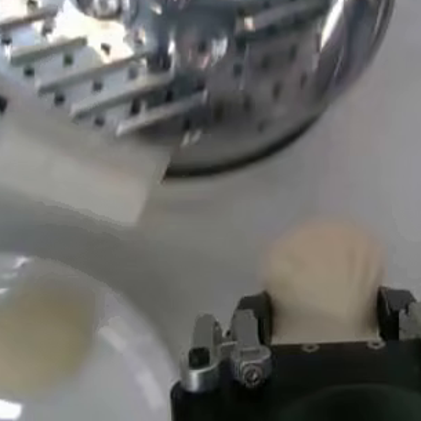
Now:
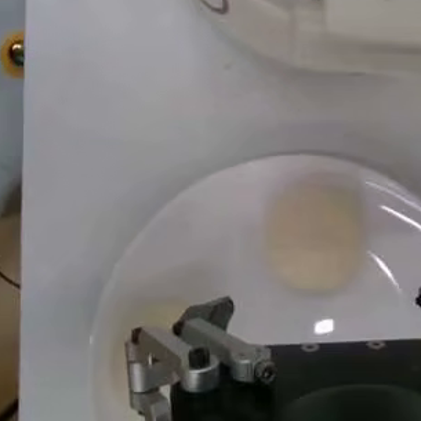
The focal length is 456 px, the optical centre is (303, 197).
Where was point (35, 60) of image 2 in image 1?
out of view
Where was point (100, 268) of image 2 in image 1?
out of view
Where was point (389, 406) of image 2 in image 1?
on the gripper
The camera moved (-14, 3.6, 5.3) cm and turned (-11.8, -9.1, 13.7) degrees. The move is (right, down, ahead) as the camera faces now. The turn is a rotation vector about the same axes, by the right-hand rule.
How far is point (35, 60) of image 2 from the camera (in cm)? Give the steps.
In image 1: out of view, so can't triangulate
Depth ≈ 34.9 cm
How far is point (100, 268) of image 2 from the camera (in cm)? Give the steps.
In image 1: out of view, so can't triangulate
Depth ≈ 35.0 cm
